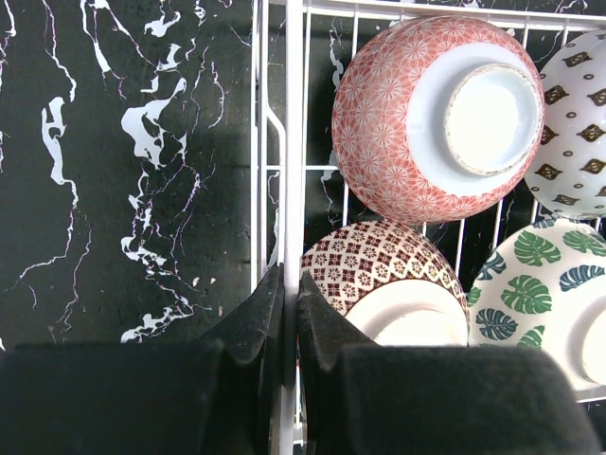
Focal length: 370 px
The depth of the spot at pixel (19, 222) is 23 centimetres.
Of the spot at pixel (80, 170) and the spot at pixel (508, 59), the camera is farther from the spot at pixel (80, 170).
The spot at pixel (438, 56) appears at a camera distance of 16 centimetres.
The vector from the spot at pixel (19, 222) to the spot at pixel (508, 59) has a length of 29 centimetres.
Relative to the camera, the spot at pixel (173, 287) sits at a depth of 26 centimetres.
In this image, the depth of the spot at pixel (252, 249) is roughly 26 centimetres.
